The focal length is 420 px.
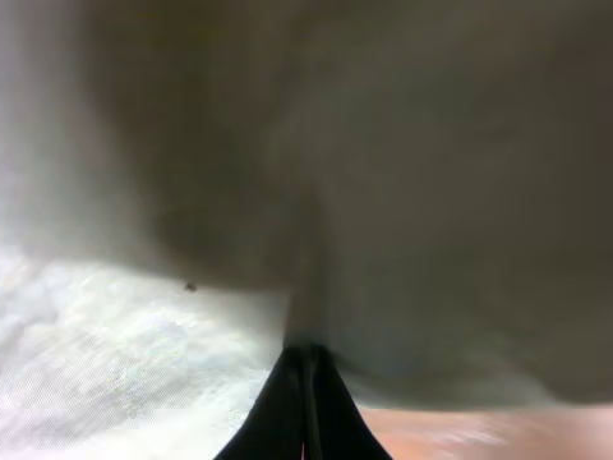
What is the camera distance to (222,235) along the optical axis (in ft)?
0.29

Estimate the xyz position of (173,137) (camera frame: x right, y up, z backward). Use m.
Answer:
(-0.025, 0.017, -0.078)

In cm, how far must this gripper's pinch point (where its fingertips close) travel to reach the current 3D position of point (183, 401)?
3.9

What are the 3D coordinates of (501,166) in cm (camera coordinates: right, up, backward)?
(3.7, 1.2, -7.7)

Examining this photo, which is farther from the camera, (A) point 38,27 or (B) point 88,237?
(B) point 88,237

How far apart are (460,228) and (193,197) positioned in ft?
0.18

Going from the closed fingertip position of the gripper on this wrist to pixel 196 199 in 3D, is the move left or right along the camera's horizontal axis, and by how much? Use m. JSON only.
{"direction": "left", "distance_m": 0.022}

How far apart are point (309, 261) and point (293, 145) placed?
26 mm

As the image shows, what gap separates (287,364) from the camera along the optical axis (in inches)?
3.26

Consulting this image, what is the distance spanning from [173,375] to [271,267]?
0.04 meters

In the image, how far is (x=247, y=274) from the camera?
3.65 inches

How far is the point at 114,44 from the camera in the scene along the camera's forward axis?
0.219 ft

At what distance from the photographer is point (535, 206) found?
0.261ft

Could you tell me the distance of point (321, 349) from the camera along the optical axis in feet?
0.30

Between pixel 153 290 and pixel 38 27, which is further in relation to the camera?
pixel 153 290

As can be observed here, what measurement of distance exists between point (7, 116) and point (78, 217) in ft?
0.08

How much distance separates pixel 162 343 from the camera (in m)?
0.10

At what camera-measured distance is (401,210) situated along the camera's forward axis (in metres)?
0.08

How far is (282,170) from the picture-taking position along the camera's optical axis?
82 millimetres

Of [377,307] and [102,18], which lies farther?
[377,307]

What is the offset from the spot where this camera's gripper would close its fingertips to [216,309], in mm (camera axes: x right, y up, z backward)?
(-21, 16, -3)

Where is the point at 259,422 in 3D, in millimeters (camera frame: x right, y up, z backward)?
(-7, -29, -63)

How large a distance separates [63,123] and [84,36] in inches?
0.67

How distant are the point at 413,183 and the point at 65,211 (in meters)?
0.07
